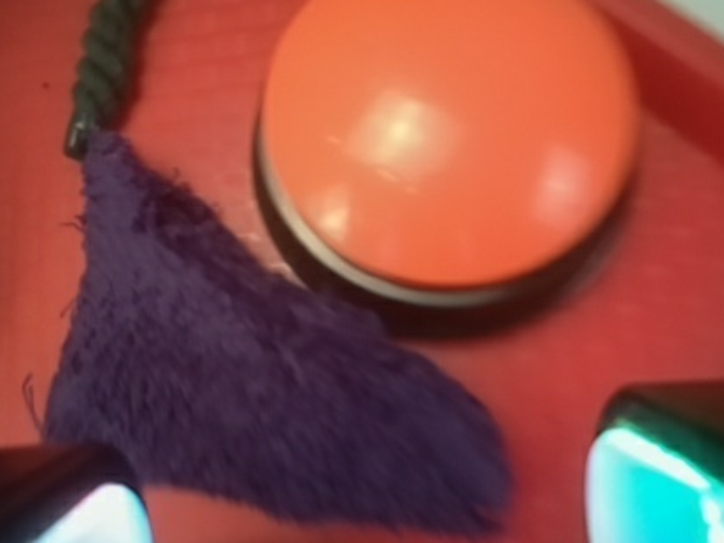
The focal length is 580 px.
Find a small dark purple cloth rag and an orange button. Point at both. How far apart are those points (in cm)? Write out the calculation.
Small dark purple cloth rag: at (242, 386), depth ≈ 11.4 cm
Orange button: at (447, 132), depth ≈ 10.7 cm
Difference across the image ≈ 6.3 cm
Depth difference = 11.4 - 10.7 = 0.7 cm
Total distance = √(difference across the image² + depth difference²) = √(6.3² + 0.7²) = 6.3 cm
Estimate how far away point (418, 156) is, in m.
0.107
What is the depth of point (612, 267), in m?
0.136
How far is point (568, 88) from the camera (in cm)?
10.9
